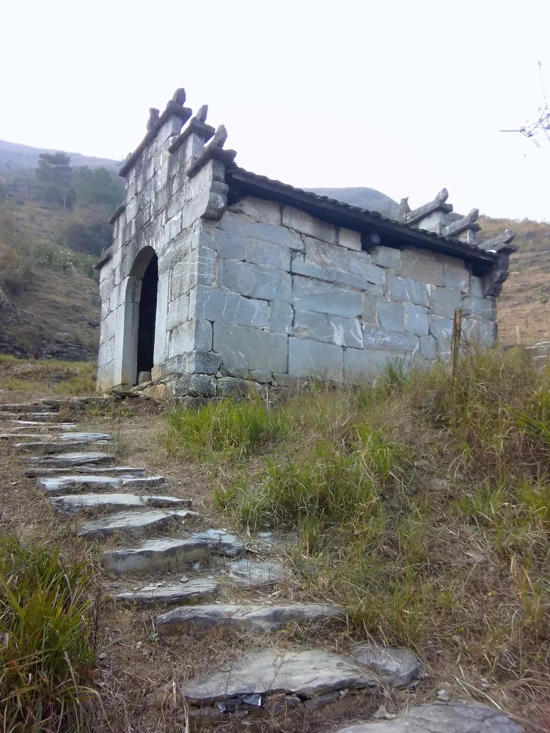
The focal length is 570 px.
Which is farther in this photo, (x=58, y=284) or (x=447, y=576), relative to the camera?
(x=58, y=284)

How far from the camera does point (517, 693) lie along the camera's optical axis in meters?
2.27

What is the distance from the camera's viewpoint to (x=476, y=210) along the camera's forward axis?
9.22 meters

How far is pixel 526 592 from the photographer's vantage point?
263 cm

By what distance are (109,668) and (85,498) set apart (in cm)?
142

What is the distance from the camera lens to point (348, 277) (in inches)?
302

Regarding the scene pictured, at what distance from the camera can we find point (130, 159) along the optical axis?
9.01 m

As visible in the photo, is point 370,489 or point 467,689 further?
point 370,489

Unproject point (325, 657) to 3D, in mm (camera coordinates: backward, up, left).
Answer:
(-2328, -1184, -204)

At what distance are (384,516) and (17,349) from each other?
12820mm

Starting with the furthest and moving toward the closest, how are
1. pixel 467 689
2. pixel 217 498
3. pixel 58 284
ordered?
pixel 58 284 > pixel 217 498 > pixel 467 689

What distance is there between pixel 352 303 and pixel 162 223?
9.19 feet

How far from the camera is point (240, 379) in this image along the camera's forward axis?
258 inches

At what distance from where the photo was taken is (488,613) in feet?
8.72

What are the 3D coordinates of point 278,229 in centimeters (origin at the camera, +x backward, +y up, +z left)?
(-718, 172, -4)

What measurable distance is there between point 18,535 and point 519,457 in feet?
9.85

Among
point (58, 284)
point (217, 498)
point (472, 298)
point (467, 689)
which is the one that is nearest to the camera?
point (467, 689)

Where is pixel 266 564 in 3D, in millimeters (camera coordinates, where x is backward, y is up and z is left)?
(-3012, -1042, 47)

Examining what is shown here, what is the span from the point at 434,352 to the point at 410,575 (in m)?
5.71

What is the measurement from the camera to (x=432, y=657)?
244cm

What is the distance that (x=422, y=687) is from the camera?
227 cm

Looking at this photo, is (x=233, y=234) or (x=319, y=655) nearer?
(x=319, y=655)

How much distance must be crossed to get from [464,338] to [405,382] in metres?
0.72
